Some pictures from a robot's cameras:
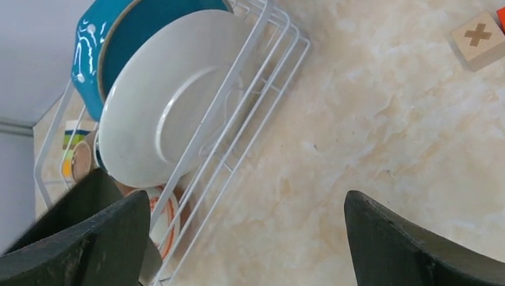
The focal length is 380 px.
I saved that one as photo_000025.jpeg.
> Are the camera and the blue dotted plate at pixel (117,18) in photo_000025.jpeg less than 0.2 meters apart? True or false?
false
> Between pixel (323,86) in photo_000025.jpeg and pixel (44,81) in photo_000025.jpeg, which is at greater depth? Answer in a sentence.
Of pixel (323,86) in photo_000025.jpeg and pixel (44,81) in photo_000025.jpeg, the more distant from the viewpoint is pixel (44,81) in photo_000025.jpeg.
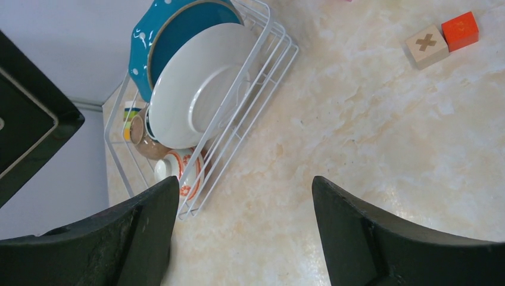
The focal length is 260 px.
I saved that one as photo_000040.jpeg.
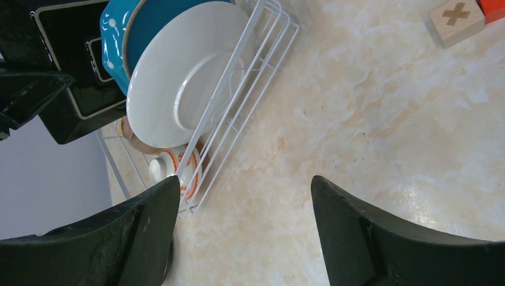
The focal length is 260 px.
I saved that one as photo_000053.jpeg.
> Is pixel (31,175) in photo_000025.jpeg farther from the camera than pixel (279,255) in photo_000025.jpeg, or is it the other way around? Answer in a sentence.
Out of pixel (31,175) in photo_000025.jpeg and pixel (279,255) in photo_000025.jpeg, the one further from the camera is pixel (31,175) in photo_000025.jpeg.
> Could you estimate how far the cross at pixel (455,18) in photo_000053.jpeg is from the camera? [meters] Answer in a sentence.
Judging by eye, the cross at pixel (455,18) in photo_000053.jpeg is 0.216 meters from the camera.
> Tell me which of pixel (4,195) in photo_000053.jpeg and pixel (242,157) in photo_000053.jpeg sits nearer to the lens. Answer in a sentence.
Of pixel (4,195) in photo_000053.jpeg and pixel (242,157) in photo_000053.jpeg, the shallower in depth is pixel (242,157) in photo_000053.jpeg.
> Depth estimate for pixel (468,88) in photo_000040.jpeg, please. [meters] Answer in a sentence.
The image puts pixel (468,88) in photo_000040.jpeg at a depth of 0.267 meters.
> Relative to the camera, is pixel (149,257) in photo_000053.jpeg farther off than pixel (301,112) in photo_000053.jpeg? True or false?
false
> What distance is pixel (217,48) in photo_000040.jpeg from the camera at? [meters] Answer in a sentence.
Pixel (217,48) in photo_000040.jpeg appears at a camera distance of 0.297 meters.
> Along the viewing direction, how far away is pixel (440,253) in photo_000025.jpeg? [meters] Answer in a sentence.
Pixel (440,253) in photo_000025.jpeg lies at roughly 0.085 meters from the camera.
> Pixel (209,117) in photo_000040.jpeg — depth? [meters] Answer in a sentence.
The camera is separated from pixel (209,117) in photo_000040.jpeg by 0.350 meters.
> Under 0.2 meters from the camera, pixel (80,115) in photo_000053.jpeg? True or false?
false
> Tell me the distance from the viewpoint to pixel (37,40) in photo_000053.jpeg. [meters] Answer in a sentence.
Along the camera's viewing axis, pixel (37,40) in photo_000053.jpeg is 0.277 meters out.
